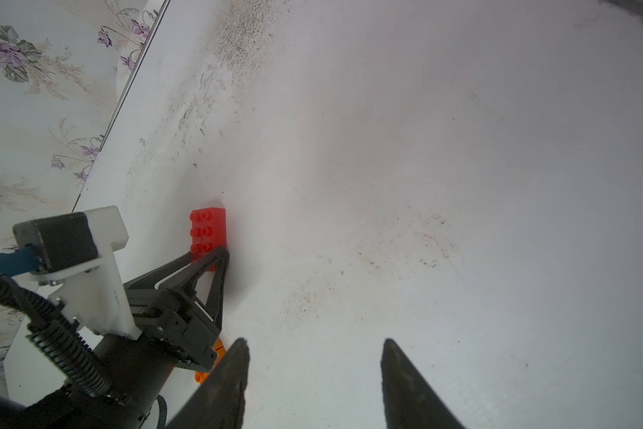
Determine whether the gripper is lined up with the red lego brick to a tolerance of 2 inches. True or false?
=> False
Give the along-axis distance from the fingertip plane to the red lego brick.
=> 6.7 inches
